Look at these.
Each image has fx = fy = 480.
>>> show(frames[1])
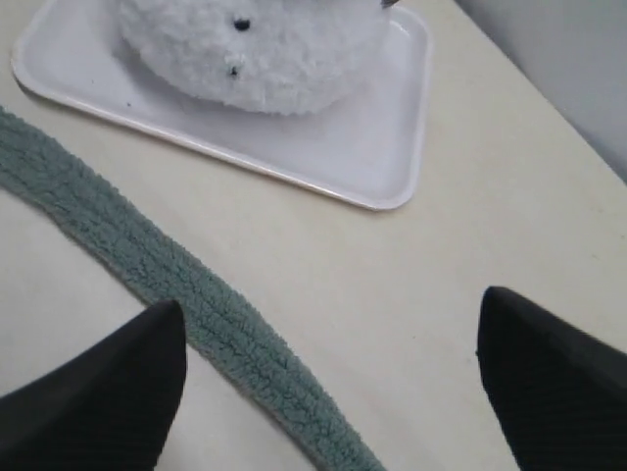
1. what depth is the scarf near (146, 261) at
25.4 cm.
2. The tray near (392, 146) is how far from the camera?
35.7 cm.
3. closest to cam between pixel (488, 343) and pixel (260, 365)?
Pixel (488, 343).
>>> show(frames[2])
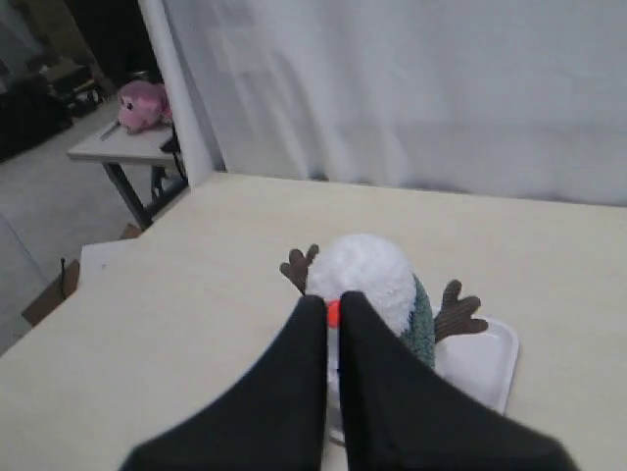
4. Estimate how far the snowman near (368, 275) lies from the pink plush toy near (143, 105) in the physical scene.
102.8 cm.
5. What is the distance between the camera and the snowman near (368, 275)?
41.1 cm.
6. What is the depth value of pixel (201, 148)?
96.1 cm.
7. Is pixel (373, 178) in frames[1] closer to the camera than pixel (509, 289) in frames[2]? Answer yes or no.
Yes.
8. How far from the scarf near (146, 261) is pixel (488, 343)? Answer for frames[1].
19.0 cm.
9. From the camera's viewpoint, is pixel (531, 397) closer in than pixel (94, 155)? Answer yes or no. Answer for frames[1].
Yes.
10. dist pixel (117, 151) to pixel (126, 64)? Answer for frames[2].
22.2 cm.
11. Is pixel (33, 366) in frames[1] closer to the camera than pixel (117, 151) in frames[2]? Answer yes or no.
Yes.
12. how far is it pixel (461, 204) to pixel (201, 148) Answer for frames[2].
51.0 cm.
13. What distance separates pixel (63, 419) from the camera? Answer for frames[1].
6.8 cm.
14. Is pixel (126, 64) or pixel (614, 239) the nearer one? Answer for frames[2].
Pixel (614, 239).
